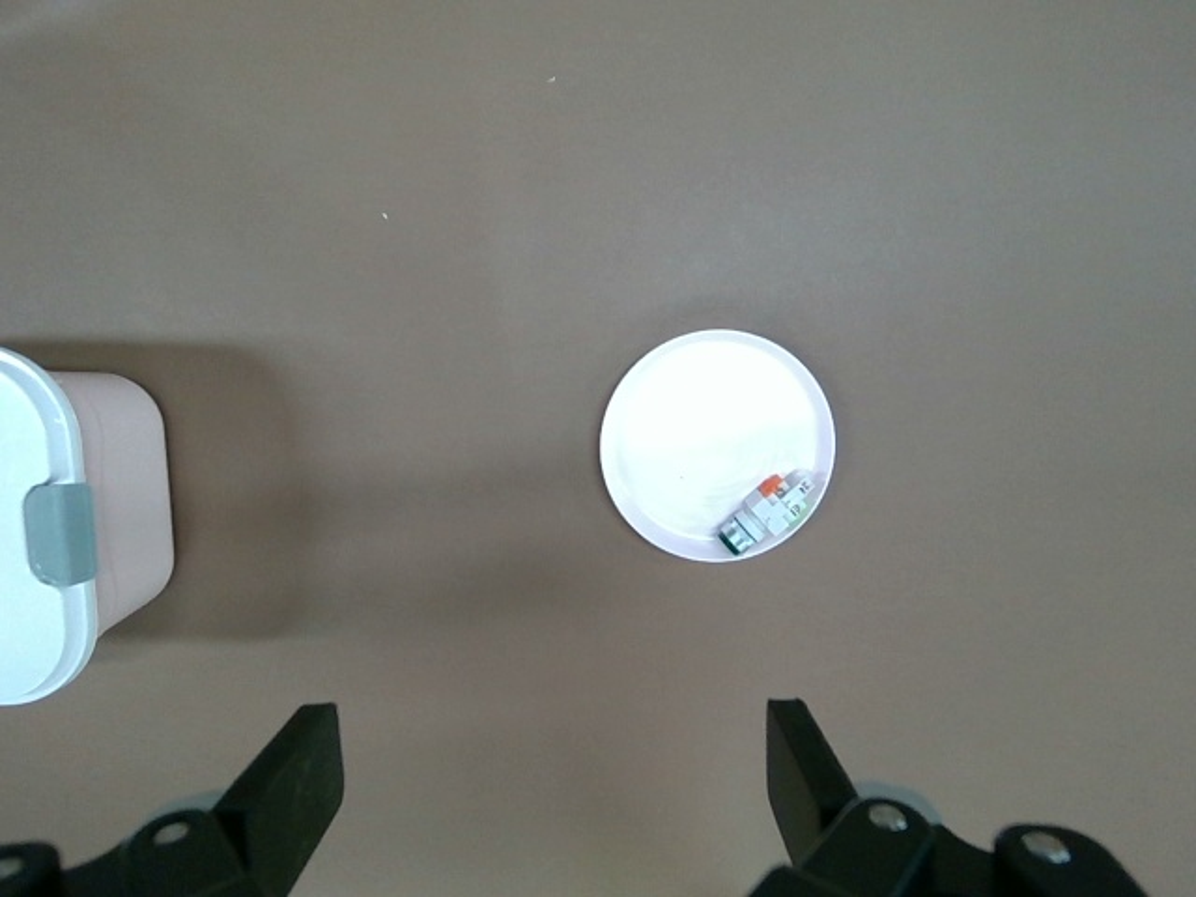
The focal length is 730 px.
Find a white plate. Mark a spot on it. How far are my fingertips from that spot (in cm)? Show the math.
Where the fingertips would meet: pixel (554, 714), depth ≈ 16.4 cm
White plate: pixel (716, 412), depth ≈ 57.9 cm
Ahead = object depth - fingertip depth = 57.9 - 16.4 = 41.5 cm
Right of the fingertips ≈ 10.2 cm
Down from the fingertips ≈ -9.1 cm
Distance = √(ahead² + right² + down²) = √(41.5² + 10.2² + (-9.1)²) = 43.7 cm
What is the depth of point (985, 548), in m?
0.588
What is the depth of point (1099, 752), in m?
0.610
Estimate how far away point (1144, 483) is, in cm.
57.6
